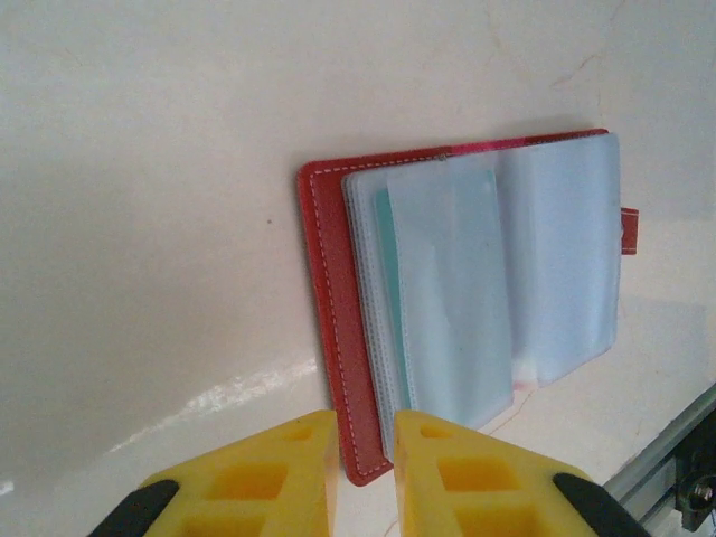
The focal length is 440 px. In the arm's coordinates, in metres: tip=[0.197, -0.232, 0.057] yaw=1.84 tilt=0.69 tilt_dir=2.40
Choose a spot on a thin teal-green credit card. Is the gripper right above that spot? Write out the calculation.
Thin teal-green credit card: pixel (392, 273)
Spot straight below the gripper: (280, 375)
Gap right in the image ≈ 0.032 m
Gap up in the image ≈ 0.029 m
Image right, in the arm's axes = (cos(yaw), sin(yaw)) = (cos(1.84), sin(1.84)) = (-0.266, 0.964)
Image up, in the arm's axes = (-sin(yaw), cos(yaw)) = (-0.964, -0.266)
Move = gap right × image right + gap up × image up = 0.032 × (-0.266, 0.964) + 0.029 × (-0.964, -0.266) = (-0.036, 0.023) m
Target = tip + move = (0.197, -0.232) + (-0.036, 0.023) = (0.161, -0.209) m
Distance to move = √((-0.036)² + 0.023²) = 0.043 m
Lined up (within 0.02 m)? 0.043 ≥ 0.02, so no
